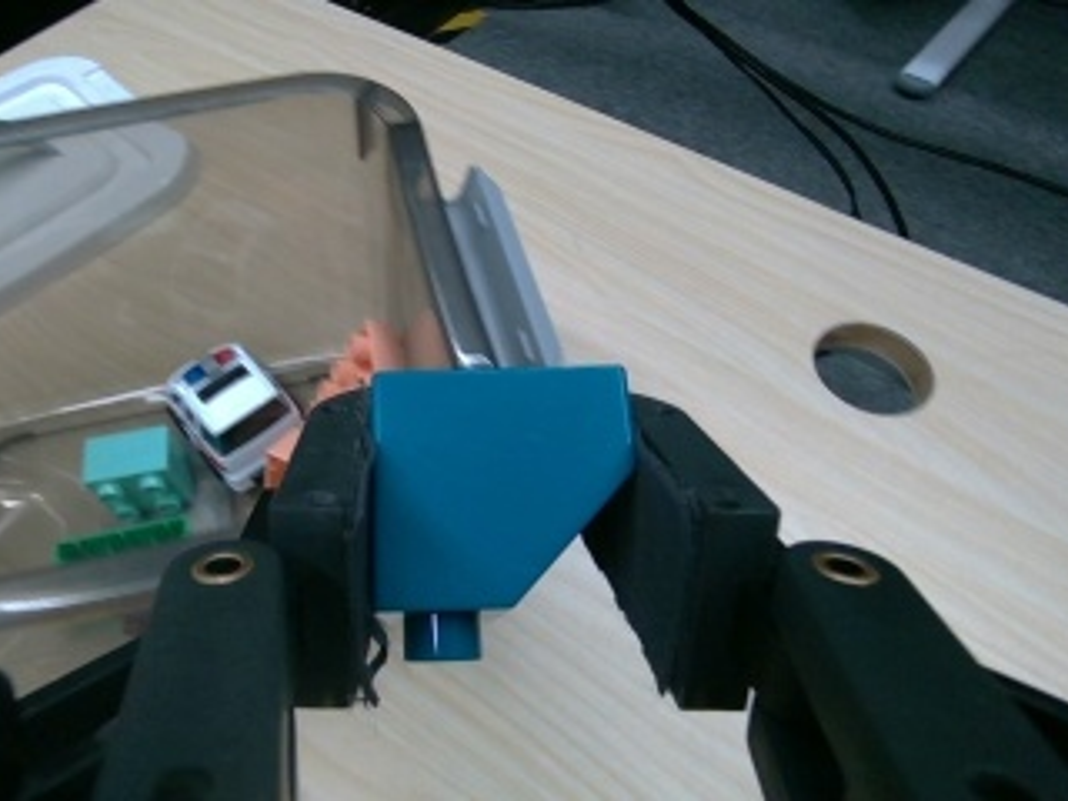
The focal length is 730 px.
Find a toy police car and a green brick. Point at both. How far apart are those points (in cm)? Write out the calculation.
Toy police car: at (231, 402), depth ≈ 27.1 cm
Green brick: at (138, 468), depth ≈ 26.6 cm
Difference in the image plane ≈ 4.1 cm
Depth difference = 27.1 - 26.6 = 0.5 cm
Total distance = sqrt(difference in the image plane^2 + depth difference^2) = sqrt(4.1^2 + 0.5^2) = 4.1 cm
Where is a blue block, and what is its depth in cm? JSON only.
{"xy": [492, 485], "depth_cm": 8.9}
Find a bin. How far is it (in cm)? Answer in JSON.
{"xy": [392, 151], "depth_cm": 21.8}
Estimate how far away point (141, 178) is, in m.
0.25
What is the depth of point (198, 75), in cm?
45.7
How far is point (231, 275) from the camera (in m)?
0.30
